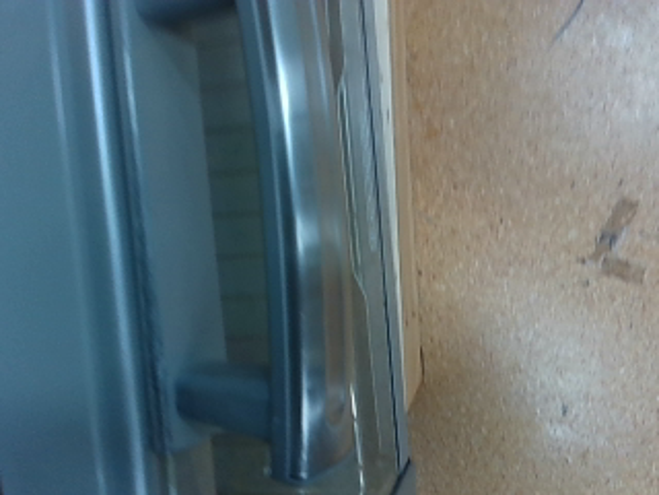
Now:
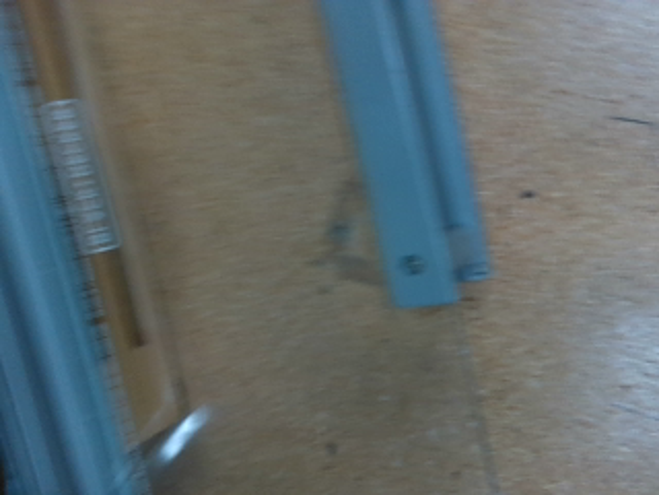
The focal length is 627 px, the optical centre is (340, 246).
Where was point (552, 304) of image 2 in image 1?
out of view
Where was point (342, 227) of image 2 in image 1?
[611, 234]
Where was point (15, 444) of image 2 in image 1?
[378, 384]
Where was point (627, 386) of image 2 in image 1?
out of view
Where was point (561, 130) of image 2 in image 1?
out of view
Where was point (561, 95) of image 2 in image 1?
out of view
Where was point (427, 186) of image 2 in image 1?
out of view
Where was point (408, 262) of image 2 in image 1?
out of view
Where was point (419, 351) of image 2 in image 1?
out of view
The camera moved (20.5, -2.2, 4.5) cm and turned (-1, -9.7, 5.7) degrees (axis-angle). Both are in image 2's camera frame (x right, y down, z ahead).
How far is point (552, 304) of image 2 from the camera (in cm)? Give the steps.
Same point in image 1: out of view, so can't triangulate
Depth ≈ 24.8 cm
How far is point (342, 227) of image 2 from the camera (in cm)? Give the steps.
Same point in image 1: (611, 234)
Lens distortion: small
With the camera's turn undone = (611, 234) rotated by (1, 9.7, -5.7) degrees = (745, 186)
Disparity in x = 745 − 342 = 403 px
Pixels from centre = 745 − 340 = 405 px
Depth = (focal length × move right − pixels from centre × move ahead) / disparity = (627 × 20.5 − 405 × 4.5) / 403 = (12853.5 − 1822.5) / 403 = 11031 / 403 = 27.4 cm
